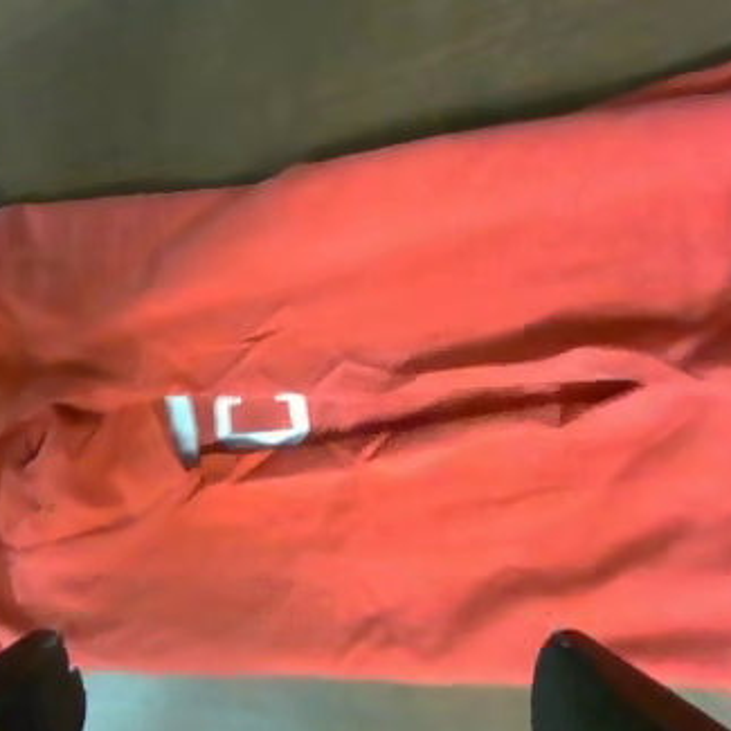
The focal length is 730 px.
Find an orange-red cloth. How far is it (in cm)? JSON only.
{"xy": [639, 318], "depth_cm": 27.7}
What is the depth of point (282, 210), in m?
0.339
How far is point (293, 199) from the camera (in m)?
0.335
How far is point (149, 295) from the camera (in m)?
0.381
